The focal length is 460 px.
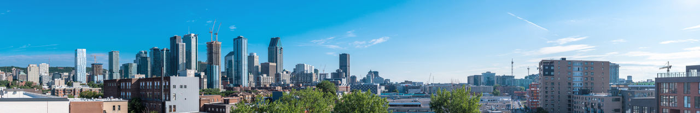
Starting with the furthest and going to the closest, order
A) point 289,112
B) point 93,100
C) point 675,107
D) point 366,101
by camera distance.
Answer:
point 93,100 → point 675,107 → point 366,101 → point 289,112

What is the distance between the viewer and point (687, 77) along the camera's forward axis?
2025 inches

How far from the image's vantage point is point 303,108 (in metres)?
51.0

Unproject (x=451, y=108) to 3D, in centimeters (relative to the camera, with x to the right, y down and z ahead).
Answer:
(1062, 547, 4838)

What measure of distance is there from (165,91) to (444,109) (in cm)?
4816

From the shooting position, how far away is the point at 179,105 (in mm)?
76688

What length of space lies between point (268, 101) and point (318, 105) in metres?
14.6

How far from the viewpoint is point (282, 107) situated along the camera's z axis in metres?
36.6

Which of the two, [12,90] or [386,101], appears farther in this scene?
[12,90]

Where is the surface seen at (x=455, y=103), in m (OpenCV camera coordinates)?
(10.82, 4.83, 47.72)

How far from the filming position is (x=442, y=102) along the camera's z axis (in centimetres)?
4950

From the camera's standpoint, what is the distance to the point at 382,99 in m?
46.9

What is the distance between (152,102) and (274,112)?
51.5m

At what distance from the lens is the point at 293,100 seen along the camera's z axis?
49000 mm

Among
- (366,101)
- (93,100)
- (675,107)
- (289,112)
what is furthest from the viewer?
(93,100)

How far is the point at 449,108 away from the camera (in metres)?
49.0

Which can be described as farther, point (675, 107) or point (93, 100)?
point (93, 100)

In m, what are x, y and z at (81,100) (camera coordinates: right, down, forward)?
(-41.02, 6.76, 70.88)

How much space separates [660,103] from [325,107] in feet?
132

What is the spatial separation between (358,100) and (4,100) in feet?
118

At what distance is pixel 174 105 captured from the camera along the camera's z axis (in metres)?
75.9

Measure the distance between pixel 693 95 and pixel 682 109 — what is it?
7.07 feet

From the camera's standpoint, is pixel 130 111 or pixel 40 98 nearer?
pixel 40 98
